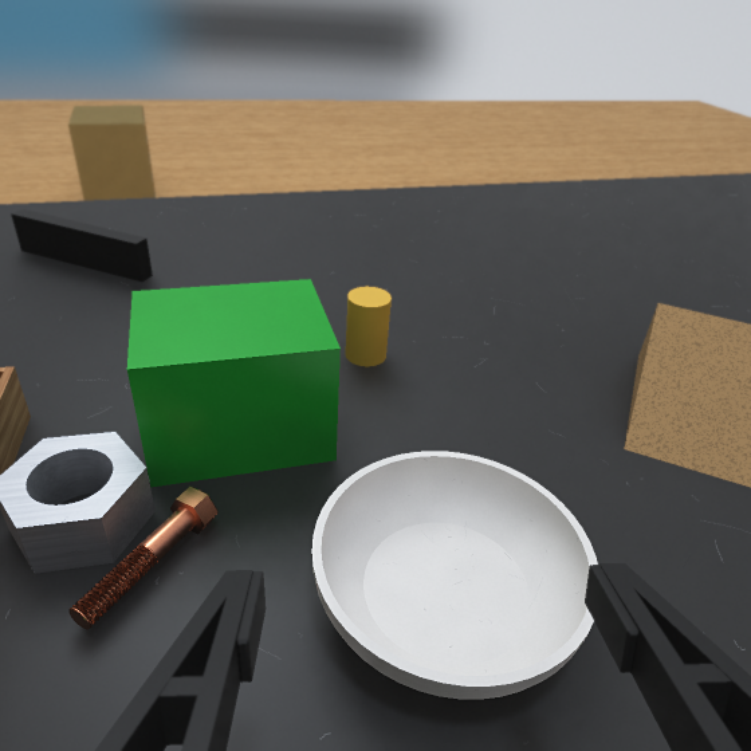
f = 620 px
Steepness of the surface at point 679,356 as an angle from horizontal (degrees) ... 21°
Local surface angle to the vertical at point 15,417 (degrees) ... 0°
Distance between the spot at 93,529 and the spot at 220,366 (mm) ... 60 millimeters
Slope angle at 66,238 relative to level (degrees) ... 90°
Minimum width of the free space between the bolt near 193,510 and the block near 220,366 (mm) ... 13 millimeters
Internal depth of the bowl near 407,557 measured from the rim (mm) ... 18 millimeters
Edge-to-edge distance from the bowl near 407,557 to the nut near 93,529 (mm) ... 58 millimeters
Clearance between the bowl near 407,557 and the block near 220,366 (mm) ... 26 millimeters
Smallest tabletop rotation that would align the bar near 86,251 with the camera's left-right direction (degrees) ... 21°
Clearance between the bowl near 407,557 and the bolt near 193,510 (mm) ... 37 millimeters
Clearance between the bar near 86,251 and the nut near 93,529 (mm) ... 152 millimeters
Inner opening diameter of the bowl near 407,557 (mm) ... 76 millimeters
